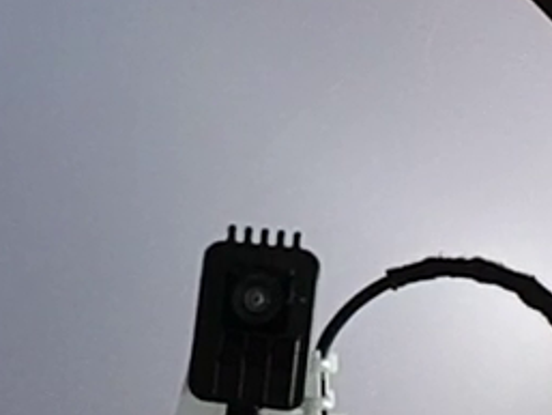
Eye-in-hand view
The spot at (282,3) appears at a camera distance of 0.790 meters.
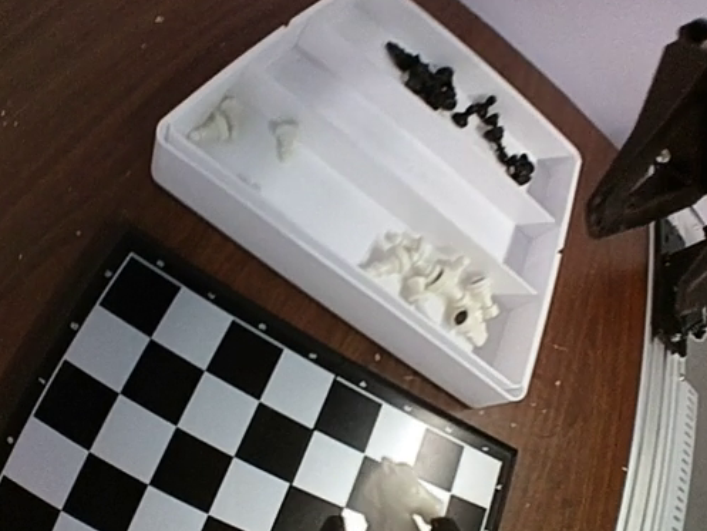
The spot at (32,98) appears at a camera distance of 0.246 meters.
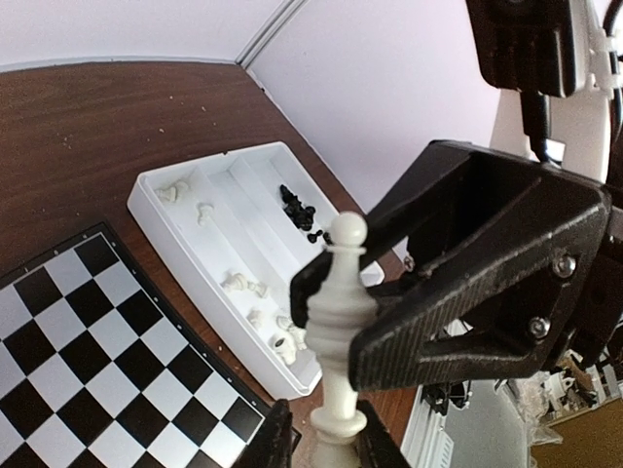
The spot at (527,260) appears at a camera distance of 0.065 meters.
